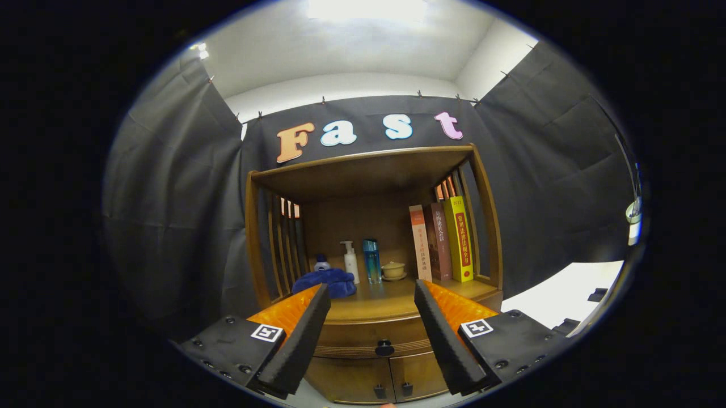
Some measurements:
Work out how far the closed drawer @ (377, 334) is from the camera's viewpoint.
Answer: 31.2 cm.
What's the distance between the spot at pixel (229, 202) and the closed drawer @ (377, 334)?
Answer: 114.9 cm.
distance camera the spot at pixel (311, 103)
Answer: 138.6 cm.
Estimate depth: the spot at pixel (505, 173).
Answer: 107.9 cm.
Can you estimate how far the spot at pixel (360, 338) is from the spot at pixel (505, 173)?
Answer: 143.8 cm.
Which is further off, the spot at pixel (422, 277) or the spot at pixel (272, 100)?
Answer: The spot at pixel (272, 100).
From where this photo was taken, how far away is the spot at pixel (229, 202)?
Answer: 93.2 cm.
